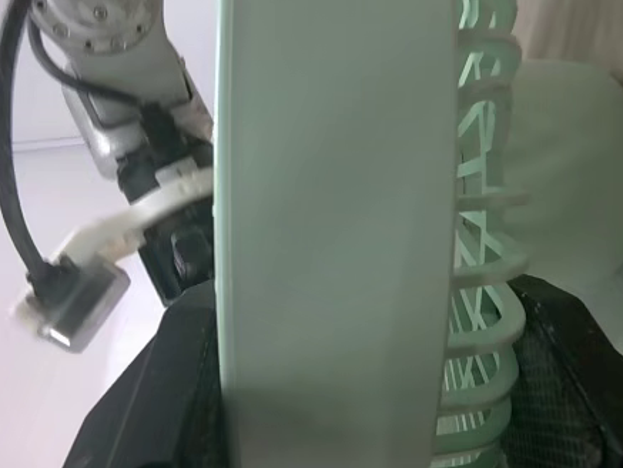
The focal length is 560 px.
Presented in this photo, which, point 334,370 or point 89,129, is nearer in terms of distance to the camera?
point 334,370

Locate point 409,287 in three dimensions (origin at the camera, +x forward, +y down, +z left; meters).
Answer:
(0.060, 0.006, -0.011)

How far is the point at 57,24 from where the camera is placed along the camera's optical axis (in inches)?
9.05

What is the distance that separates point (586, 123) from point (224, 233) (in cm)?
9.7

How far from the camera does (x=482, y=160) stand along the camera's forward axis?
76 millimetres

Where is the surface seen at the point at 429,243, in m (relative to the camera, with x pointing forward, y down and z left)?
(0.060, 0.001, -0.013)

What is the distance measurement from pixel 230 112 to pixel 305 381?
31 mm

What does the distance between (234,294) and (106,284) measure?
177 millimetres

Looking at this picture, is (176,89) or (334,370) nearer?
(334,370)

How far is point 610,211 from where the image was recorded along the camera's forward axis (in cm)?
12.5

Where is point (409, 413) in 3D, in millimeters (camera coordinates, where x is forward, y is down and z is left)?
(63, 21, -11)

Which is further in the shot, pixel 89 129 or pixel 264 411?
pixel 89 129

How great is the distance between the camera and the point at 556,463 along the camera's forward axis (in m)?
0.066

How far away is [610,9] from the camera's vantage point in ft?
0.462

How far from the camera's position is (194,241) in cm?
23.5

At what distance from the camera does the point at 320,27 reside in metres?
0.061

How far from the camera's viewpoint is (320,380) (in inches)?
2.42

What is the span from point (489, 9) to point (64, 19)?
20.1 centimetres

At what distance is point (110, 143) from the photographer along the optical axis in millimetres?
261
